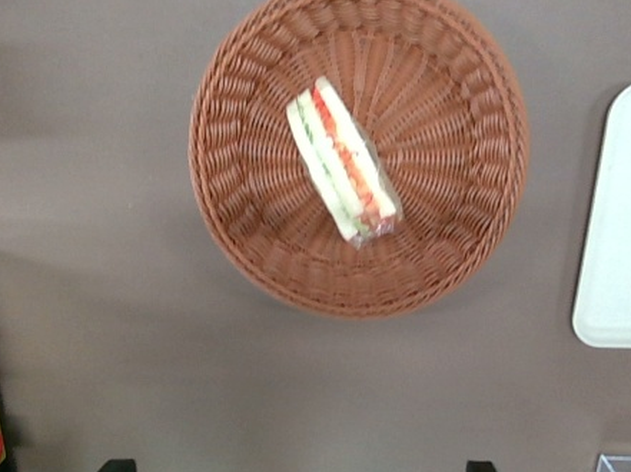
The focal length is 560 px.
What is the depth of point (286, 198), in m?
0.53
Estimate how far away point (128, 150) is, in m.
0.54
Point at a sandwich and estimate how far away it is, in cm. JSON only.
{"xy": [345, 158], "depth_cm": 44.3}
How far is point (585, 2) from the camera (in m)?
0.48
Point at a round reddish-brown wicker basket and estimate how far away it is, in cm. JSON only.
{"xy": [245, 225], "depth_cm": 52.7}
